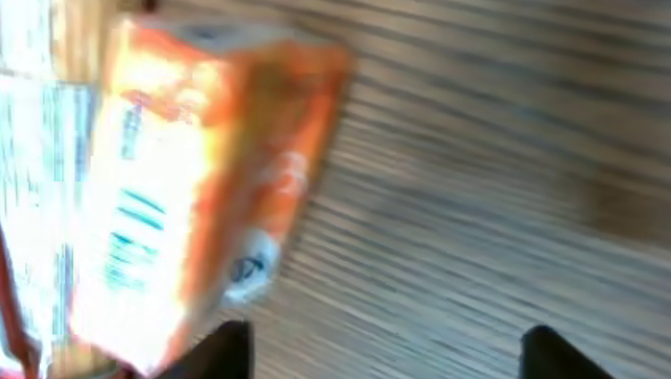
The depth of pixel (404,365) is 5.8 inches.
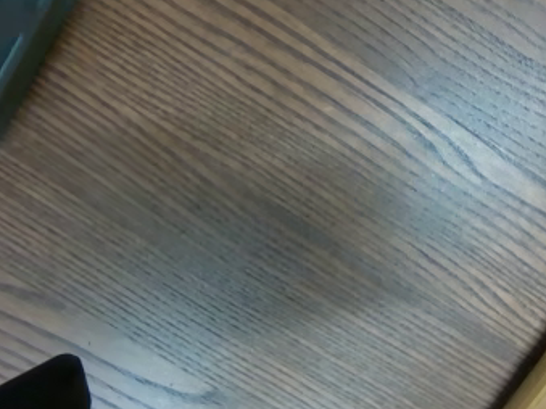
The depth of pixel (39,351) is 10.1 inches.
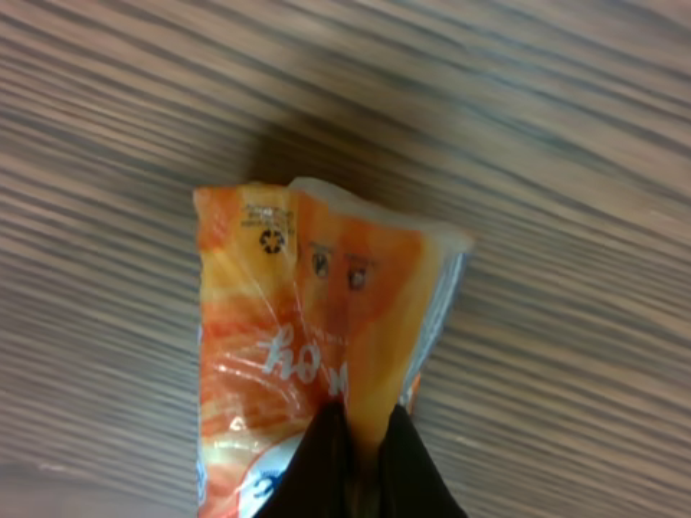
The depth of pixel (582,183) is 4.1 inches.
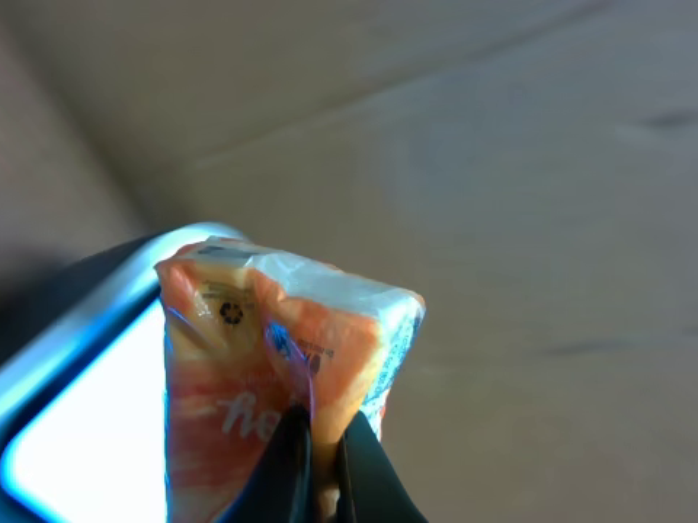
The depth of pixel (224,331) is 3.9 inches.
